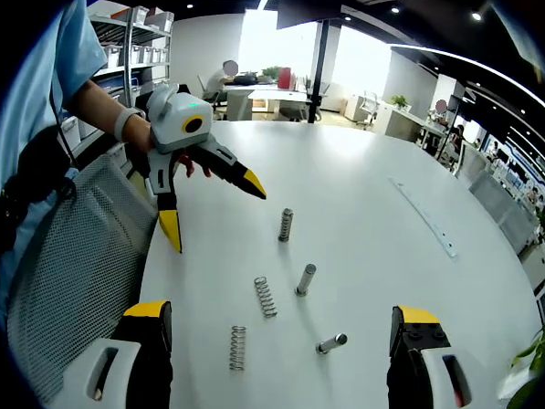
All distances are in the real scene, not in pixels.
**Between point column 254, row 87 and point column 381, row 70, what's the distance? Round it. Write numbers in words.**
Three hundred thirty-two centimetres.

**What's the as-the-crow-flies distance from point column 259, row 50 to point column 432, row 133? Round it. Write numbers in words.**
Three hundred seventy-nine centimetres.

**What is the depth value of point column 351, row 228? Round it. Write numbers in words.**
Thirty-three centimetres.

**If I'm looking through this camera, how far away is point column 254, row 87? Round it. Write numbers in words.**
Two hundred thirty-three centimetres.

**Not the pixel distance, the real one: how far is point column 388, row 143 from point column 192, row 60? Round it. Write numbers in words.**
Four hundred thirty-one centimetres.

